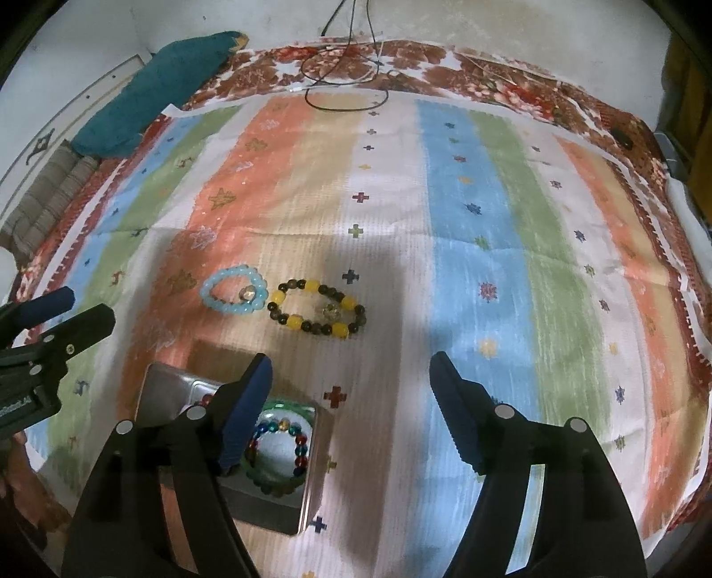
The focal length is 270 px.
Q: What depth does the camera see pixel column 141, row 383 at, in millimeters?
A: Approximately 201 millimeters.
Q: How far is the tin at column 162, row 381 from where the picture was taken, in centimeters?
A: Approximately 17.1 centimeters.
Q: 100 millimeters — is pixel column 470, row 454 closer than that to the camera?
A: Yep.
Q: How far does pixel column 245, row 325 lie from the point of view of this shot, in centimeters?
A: Approximately 24.5 centimeters.
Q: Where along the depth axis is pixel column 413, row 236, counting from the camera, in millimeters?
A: Approximately 285 millimeters.
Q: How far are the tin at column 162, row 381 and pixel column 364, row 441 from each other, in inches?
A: Approximately 6.7 inches.
